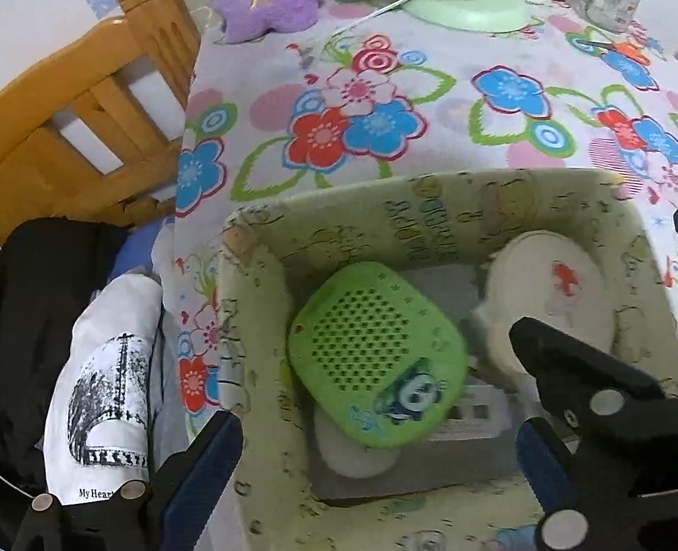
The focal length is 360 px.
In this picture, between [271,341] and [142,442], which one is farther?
[142,442]

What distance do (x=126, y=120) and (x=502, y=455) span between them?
0.667 metres

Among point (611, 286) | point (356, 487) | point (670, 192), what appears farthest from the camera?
point (670, 192)

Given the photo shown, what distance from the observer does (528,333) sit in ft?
0.286

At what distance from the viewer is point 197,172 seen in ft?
0.997

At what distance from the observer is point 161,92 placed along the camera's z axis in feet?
1.623

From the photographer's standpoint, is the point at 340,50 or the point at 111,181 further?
the point at 111,181

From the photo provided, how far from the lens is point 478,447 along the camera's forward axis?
18.1 cm

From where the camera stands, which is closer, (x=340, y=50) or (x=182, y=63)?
(x=340, y=50)

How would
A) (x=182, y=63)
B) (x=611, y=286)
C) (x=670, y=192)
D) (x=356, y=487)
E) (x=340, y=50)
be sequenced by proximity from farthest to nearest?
1. (x=182, y=63)
2. (x=340, y=50)
3. (x=670, y=192)
4. (x=356, y=487)
5. (x=611, y=286)

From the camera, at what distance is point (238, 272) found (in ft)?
0.497

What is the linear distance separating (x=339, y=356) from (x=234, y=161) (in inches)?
8.29

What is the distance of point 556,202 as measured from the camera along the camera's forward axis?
0.154 meters

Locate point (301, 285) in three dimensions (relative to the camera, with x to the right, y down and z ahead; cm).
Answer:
(-2.1, 0.6, 20.5)

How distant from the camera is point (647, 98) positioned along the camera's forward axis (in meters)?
0.275

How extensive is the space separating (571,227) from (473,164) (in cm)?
11.3

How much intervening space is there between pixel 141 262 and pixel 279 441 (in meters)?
0.582

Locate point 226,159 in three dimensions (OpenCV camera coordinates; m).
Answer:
(-0.102, -0.105, 0.303)

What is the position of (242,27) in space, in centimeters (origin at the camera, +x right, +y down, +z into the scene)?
(-12.6, -30.8, 35.9)

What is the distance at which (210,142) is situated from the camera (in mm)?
316

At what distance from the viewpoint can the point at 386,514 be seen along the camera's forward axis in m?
0.140

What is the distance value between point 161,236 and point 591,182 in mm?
505

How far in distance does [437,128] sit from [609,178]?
16.9 cm
